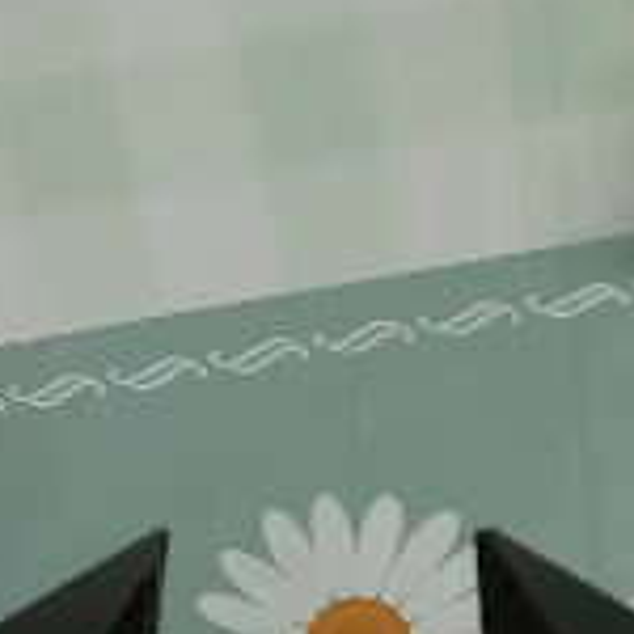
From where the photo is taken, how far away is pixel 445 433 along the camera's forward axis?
13.69 inches

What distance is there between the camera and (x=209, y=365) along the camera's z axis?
341mm

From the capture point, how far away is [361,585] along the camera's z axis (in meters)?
0.36

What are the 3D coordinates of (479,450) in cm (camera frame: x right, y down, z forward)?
(5.9, 4.8, 34.9)

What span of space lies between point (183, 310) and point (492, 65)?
0.13 m

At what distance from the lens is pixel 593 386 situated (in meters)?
0.34

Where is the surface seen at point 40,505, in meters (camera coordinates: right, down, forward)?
(-0.103, 0.070, 0.356)

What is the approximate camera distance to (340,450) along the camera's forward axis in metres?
0.35

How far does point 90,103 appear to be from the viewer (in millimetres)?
316

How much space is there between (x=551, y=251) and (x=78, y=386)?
17.2cm

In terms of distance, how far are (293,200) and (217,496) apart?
113mm

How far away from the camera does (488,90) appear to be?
0.31 meters

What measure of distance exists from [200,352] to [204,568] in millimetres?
85

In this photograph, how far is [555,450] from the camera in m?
0.35

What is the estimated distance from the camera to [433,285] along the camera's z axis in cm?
33.3

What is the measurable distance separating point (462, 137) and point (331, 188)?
0.05m

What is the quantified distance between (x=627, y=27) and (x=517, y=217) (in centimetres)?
6.7

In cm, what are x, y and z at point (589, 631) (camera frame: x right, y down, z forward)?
(4.1, 4.7, 14.3)
